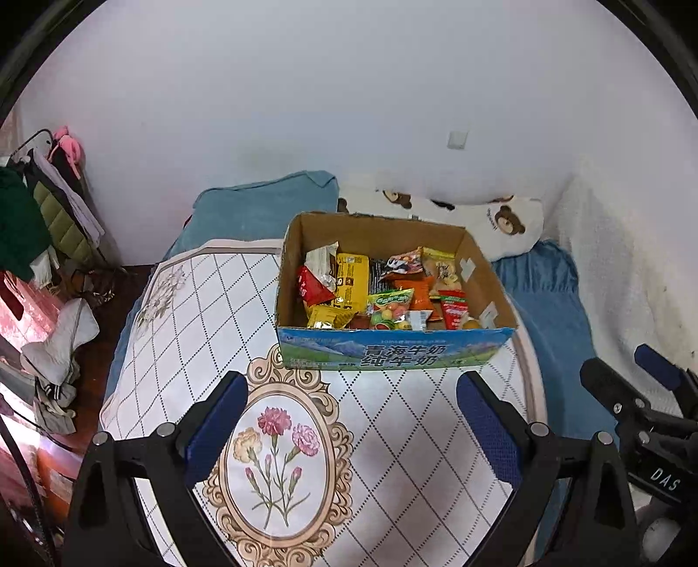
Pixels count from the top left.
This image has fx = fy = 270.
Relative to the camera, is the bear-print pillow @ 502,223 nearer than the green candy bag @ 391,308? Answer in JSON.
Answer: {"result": false}
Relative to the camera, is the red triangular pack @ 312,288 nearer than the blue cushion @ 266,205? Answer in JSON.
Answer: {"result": true}
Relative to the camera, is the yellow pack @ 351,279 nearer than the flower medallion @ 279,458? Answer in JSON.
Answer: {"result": false}
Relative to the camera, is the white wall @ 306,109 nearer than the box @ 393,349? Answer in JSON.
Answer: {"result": false}
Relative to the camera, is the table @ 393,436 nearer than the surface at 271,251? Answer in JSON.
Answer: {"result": true}
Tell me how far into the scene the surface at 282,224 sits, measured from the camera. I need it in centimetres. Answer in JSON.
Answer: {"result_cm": 105.0}
